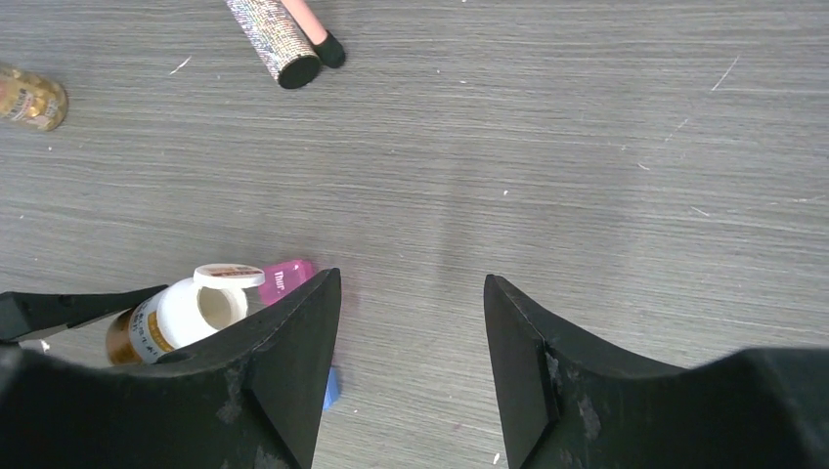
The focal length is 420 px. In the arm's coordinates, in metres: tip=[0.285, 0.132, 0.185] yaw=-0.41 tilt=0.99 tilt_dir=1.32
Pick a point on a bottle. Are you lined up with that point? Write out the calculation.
Bottle: at (32, 97)
Where the gripper would land if it went straight down: (465, 278)
Gap right in the image ≈ -0.379 m
Gap up in the image ≈ 0.157 m
Image right, in the arm's axes = (cos(yaw), sin(yaw)) = (cos(-0.41), sin(-0.41)) = (0.917, -0.399)
Image up, in the arm's axes = (-sin(yaw), cos(yaw)) = (0.399, 0.917)
Move = gap right × image right + gap up × image up = -0.379 × (0.917, -0.399) + 0.157 × (0.399, 0.917) = (-0.285, 0.295) m
Target = tip + move = (0.285, 0.132) + (-0.285, 0.295) = (0.000, 0.427) m
Length of the move = √((-0.285)² + 0.295²) = 0.410 m
Lined up (within 0.02 m)? 0.410 ≥ 0.02, so no
